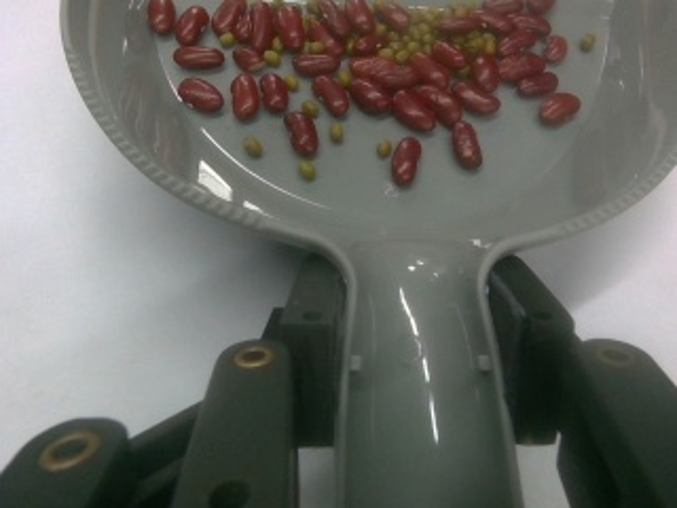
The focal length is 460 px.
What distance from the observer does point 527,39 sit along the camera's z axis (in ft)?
0.511

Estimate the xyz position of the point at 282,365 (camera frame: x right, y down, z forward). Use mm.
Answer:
(-8, 16, 68)

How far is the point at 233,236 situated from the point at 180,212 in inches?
0.78

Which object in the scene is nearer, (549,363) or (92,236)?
(549,363)

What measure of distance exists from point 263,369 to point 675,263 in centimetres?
13.6

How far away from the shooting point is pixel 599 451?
0.179ft

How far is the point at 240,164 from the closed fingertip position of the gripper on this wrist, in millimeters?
55

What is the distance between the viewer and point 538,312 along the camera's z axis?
2.88 inches

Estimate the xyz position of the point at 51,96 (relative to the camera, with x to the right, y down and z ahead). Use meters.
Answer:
(-0.101, -0.056, 0.167)

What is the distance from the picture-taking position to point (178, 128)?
0.424ft

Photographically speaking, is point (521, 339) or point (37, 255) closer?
point (521, 339)

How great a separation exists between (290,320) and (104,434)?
0.030 metres

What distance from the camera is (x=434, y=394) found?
0.239ft

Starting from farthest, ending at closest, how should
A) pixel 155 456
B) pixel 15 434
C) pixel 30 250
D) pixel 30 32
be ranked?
pixel 30 32
pixel 30 250
pixel 15 434
pixel 155 456

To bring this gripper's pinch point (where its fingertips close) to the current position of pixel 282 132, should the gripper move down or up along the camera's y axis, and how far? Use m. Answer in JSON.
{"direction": "up", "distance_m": 0.042}

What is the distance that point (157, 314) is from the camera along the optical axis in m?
0.133

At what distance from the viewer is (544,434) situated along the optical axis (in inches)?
2.83

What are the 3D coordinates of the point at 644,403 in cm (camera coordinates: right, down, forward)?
(3.9, 1.9, 5.6)

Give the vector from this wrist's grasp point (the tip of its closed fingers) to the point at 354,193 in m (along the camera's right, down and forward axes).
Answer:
(-0.012, -0.023, 0.007)

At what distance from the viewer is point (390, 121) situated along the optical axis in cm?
13.7

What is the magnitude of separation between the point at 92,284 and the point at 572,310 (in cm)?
14.0

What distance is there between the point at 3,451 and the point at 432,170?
13.3 cm

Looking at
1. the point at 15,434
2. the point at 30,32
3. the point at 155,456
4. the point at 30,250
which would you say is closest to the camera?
the point at 155,456

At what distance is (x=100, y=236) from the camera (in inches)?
5.67

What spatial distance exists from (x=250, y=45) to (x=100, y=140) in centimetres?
6.0

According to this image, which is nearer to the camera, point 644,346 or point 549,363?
point 549,363

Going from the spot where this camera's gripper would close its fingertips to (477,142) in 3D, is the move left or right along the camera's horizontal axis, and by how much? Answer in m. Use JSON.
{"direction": "right", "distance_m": 0.023}
